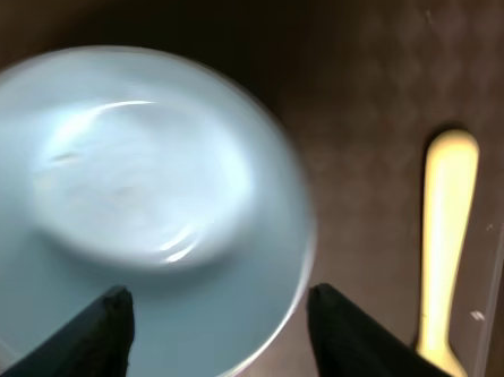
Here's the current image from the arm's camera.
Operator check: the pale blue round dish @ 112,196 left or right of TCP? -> Left, I think.
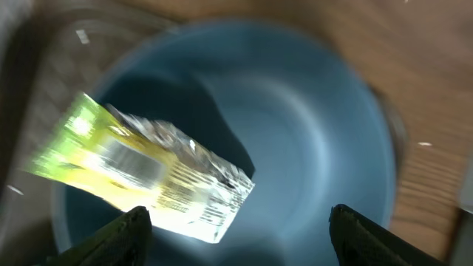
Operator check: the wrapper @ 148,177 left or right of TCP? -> Left, I think.
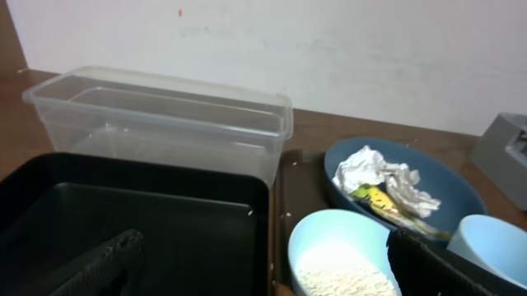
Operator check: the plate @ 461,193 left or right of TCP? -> Right, I think.
